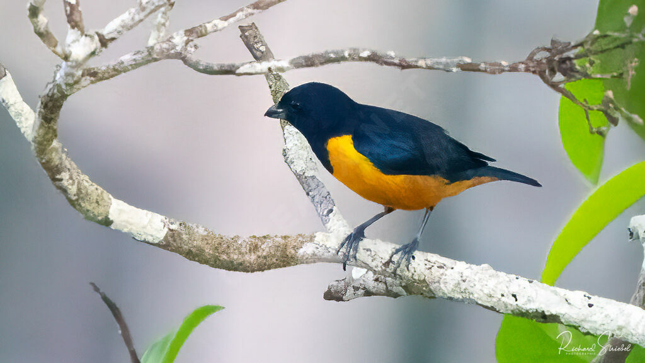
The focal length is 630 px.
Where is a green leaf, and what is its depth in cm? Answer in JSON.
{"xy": [580, 128], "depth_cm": 25.0}
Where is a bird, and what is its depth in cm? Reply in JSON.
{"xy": [384, 157], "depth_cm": 23.0}
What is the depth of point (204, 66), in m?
0.238
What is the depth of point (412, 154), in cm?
23.3
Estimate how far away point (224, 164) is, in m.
0.245
